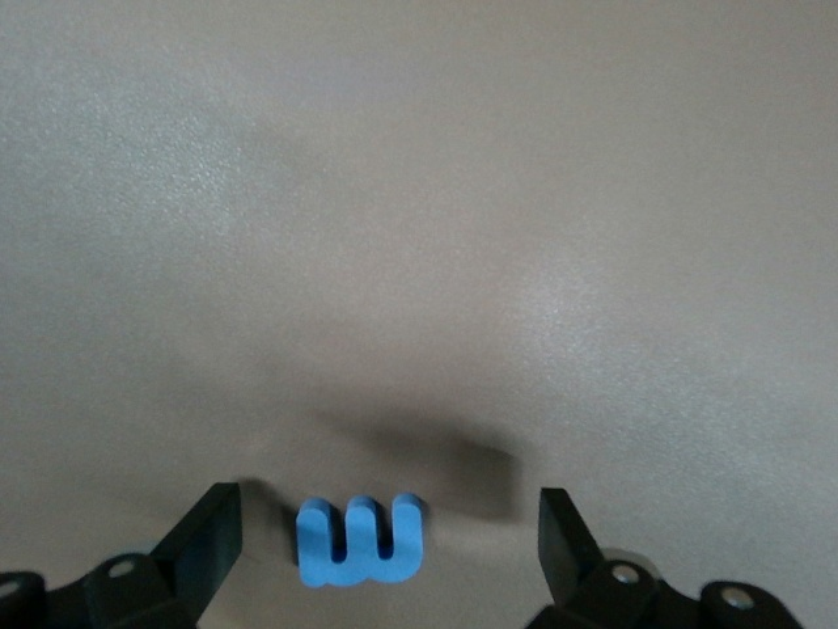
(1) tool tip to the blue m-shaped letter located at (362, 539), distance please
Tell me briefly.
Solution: Roughly 1.8 centimeters.
